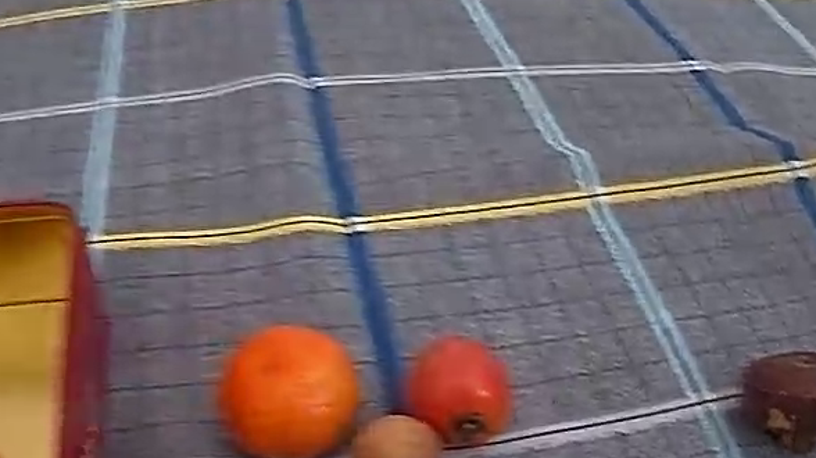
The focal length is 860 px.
Along the camera's left-right direction, which way would the orange fruit located at column 285, row 385 have to move to get closer to the red fruit located at column 454, row 390: right or left?
Answer:
right
Cutting a strip off one side of this photo to lose the orange fruit located at column 285, row 385 but keep the red fruit located at column 454, row 390, which side should I cut, right or left?
Answer:
left
